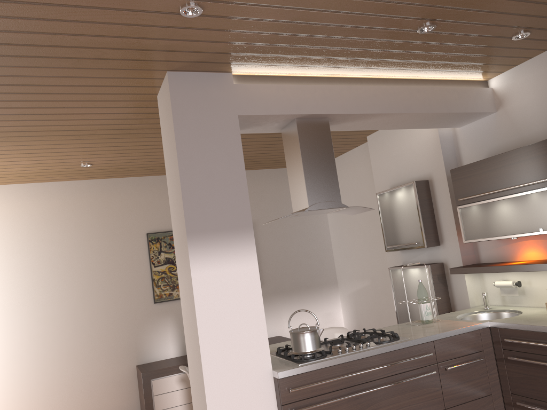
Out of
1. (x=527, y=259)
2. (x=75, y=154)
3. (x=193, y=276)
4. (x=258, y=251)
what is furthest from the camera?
(x=258, y=251)

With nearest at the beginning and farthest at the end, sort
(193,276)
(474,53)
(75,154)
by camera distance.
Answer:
(193,276) → (474,53) → (75,154)

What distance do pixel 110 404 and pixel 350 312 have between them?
9.78 ft

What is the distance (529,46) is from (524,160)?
2.52 feet

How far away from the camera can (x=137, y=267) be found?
17.6 ft

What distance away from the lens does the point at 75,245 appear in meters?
5.15

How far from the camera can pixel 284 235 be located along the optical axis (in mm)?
6088

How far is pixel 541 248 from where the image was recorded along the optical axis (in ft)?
11.4

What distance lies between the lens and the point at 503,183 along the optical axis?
3350 millimetres

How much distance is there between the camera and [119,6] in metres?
2.05

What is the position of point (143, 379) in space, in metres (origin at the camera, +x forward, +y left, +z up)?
(4.69, 1.28, -1.73)

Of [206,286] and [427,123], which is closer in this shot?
[206,286]

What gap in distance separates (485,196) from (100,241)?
3.93 metres

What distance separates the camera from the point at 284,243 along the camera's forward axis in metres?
6.07

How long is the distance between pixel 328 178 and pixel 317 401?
1379 millimetres

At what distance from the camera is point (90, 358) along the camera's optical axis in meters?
5.03

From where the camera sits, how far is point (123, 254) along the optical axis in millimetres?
5317

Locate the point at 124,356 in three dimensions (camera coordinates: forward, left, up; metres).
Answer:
(5.16, 1.62, -1.65)

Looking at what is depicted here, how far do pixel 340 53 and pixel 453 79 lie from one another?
4.05 ft

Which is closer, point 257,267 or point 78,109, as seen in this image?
point 257,267

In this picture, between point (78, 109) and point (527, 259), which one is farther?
point (527, 259)

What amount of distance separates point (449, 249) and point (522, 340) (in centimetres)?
120

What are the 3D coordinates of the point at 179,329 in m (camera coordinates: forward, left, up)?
(5.42, 1.08, -1.43)
